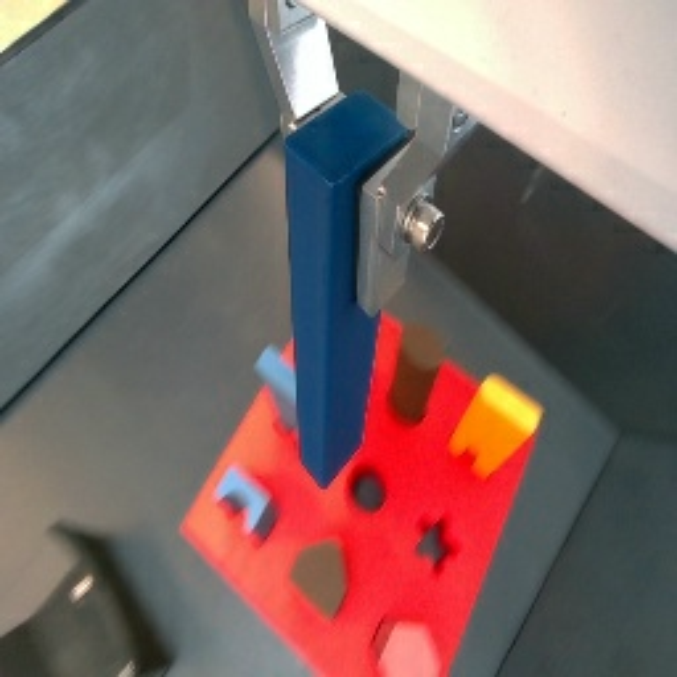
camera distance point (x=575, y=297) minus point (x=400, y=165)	27.5 centimetres
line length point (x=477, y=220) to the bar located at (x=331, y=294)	33.5 centimetres
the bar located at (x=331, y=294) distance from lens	14.0 centimetres
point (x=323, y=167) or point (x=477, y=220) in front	point (x=323, y=167)
